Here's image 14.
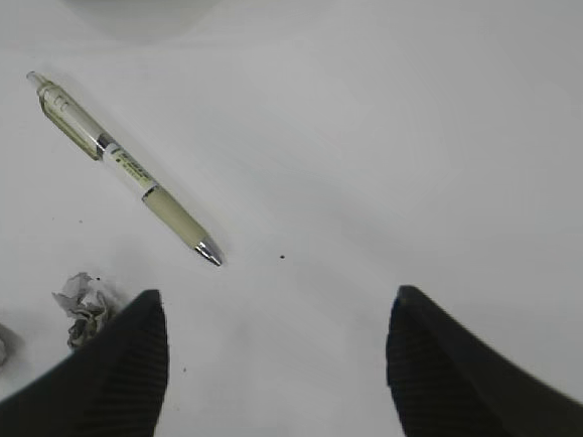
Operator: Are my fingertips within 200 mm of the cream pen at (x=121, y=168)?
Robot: Yes.
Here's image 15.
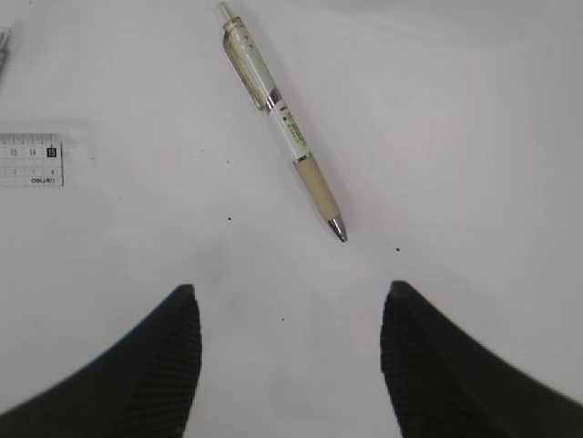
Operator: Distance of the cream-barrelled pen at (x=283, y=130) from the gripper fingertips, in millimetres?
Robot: 143
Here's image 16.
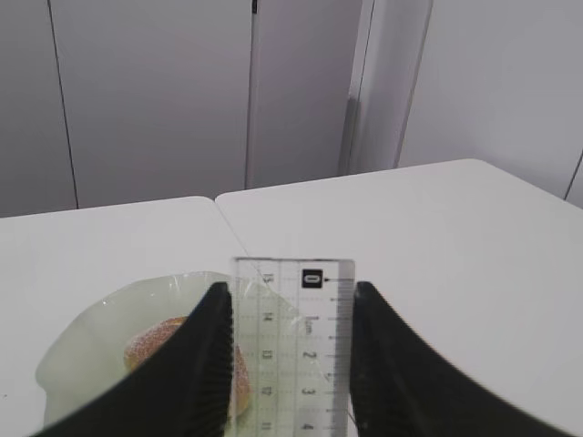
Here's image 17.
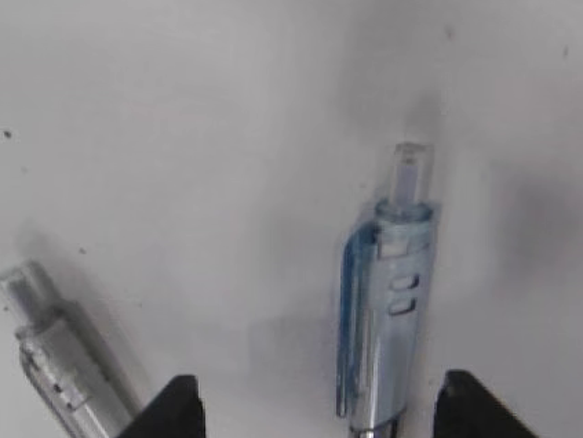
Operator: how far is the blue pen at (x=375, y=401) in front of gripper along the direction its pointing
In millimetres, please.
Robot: 12
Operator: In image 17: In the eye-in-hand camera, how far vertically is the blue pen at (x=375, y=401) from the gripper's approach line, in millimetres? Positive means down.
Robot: 11
